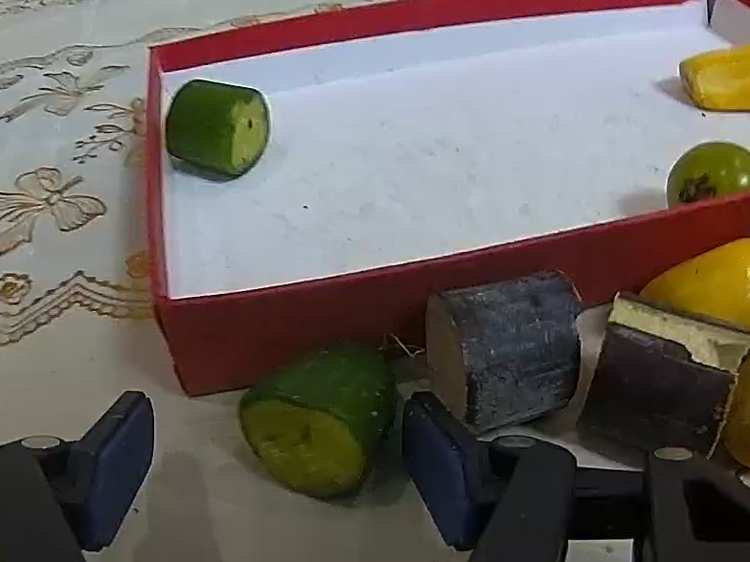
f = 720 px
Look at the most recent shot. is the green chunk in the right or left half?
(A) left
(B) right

(A)

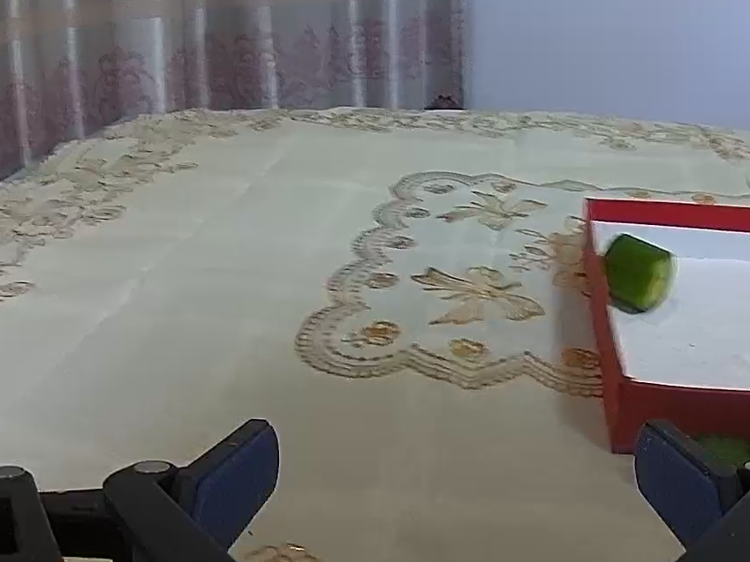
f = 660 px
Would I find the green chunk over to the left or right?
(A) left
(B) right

(B)

